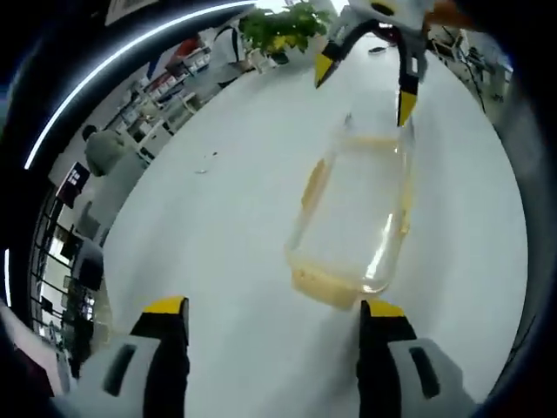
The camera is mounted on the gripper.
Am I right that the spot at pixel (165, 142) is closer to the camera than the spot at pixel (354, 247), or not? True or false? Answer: False
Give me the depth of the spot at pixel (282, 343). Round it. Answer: 6in
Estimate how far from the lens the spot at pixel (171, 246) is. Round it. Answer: 12in
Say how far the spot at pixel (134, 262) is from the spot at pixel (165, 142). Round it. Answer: 104in
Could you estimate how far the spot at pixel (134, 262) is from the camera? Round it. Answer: 14in
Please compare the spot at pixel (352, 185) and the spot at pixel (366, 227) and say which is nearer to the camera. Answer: The spot at pixel (366, 227)
